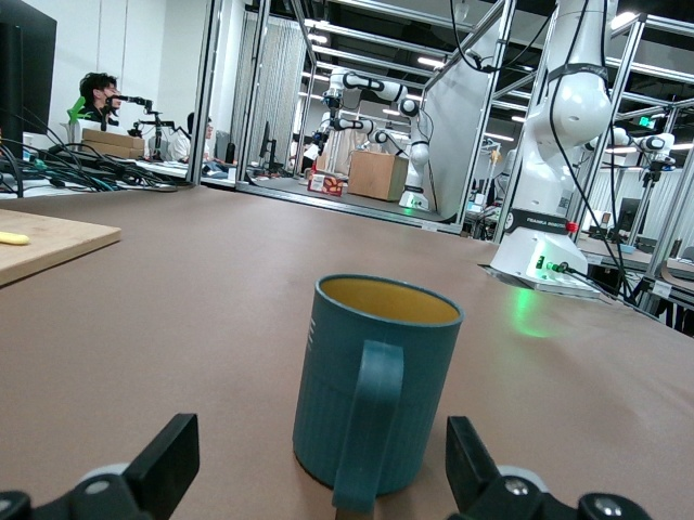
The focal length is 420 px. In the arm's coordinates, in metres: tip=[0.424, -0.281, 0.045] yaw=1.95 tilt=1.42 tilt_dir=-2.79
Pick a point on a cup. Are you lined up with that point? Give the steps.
Cup: at (382, 333)
Where the gripper would land if lowered vertically: below the image
Error right in the image: about 0.019 m
Error up in the image: about 0.028 m
Image right, in the arm's axes = (cos(yaw), sin(yaw)) = (cos(1.95), sin(1.95)) = (-0.370, 0.929)
Image up, in the arm's axes = (-sin(yaw), cos(yaw)) = (-0.929, -0.370)
Move = error right * image right + error up * image up = 0.019 * (-0.370, 0.929) + 0.028 * (-0.929, -0.370) = (-0.033, 0.007) m
New position = tip + move = (0.424, -0.281) + (-0.033, 0.007) = (0.391, -0.274) m
Length of the move = sqrt((-0.033)^2 + 0.007^2) = 0.034 m
Lined up (within 0.02 m)? 0.034 >= 0.02, so no
